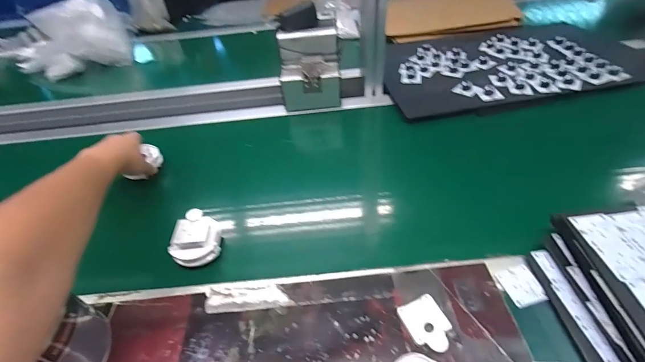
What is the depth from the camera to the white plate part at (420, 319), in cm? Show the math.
Edges: (413, 300), (444, 352)
Physical size across the line of sight: about 6.8 cm
Size in the image = sqrt((444 - 413)^2 + (352 - 300)^2) = 61 px
Focal length: about 320 px
Distance from the camera = focal length * physical size / size in the image = 320 * 6.8 / 61 = 35.7 cm
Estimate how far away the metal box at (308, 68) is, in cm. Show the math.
Edges: (308, 29), (308, 110)
Physical size across the line of sight: about 17.5 cm
Size in the image = 110 - 29 = 81 px
Distance from the camera = focal length * physical size / size in the image = 320 * 17.5 / 81 = 69.1 cm
